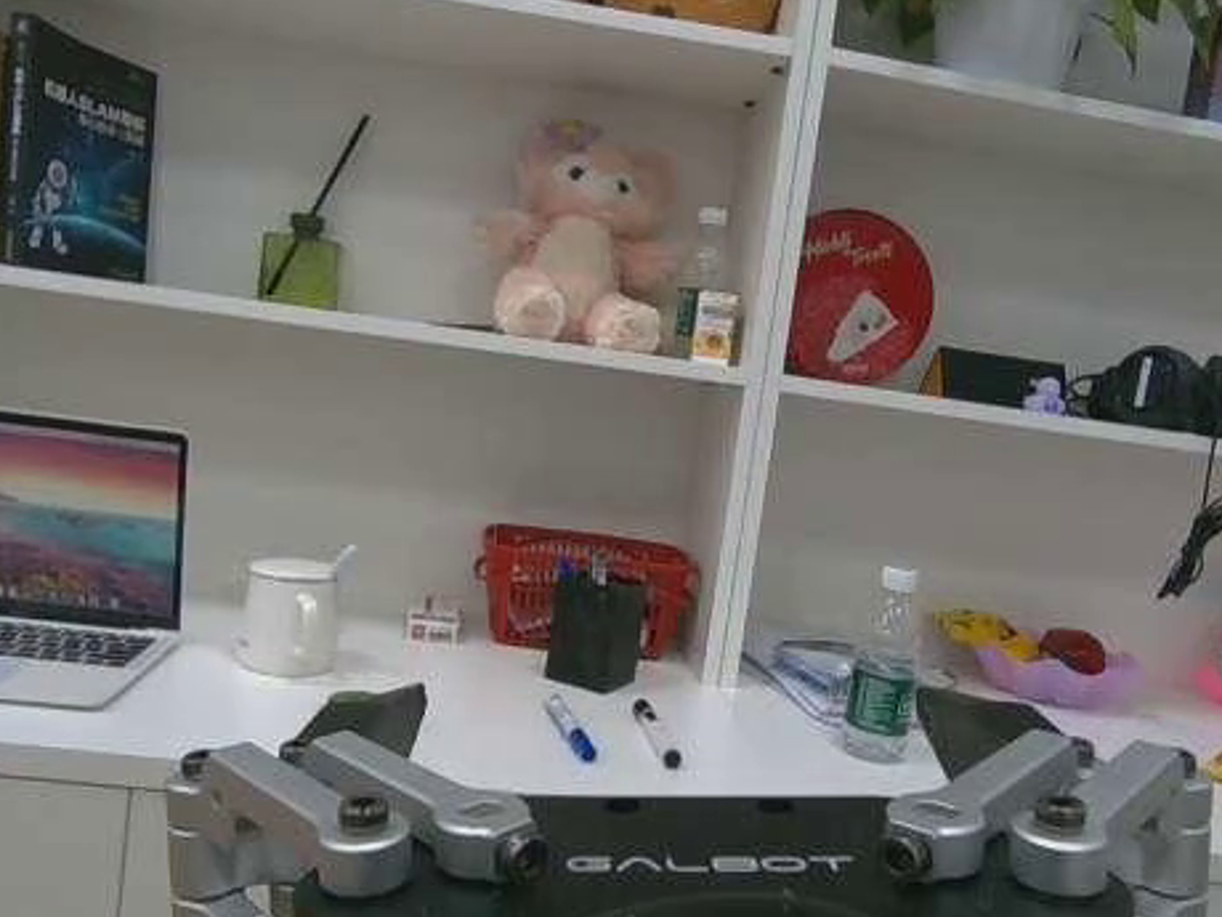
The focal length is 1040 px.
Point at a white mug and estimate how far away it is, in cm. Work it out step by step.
Position in the image: (285, 615)
Edges: (286, 675), (300, 559)
Apparent size = sqrt((300 - 286)**2 + (675 - 559)**2) = 117 px
True size ~ 10.5 cm
Depth = focal length * true size / apparent size = 1040 * 10.5 / 117 = 93.3 cm
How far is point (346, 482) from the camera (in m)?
1.265
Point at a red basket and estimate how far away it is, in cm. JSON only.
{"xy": [522, 591], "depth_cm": 113.1}
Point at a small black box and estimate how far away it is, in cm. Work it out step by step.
Position in the image: (596, 633)
Edges: (552, 626), (642, 636)
Apparent size = sqrt((642 - 552)**2 + (636 - 626)**2) = 91 px
True size ~ 9.1 cm
Depth = focal length * true size / apparent size = 1040 * 9.1 / 91 = 104.0 cm
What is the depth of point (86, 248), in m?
1.116
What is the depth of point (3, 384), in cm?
121.4
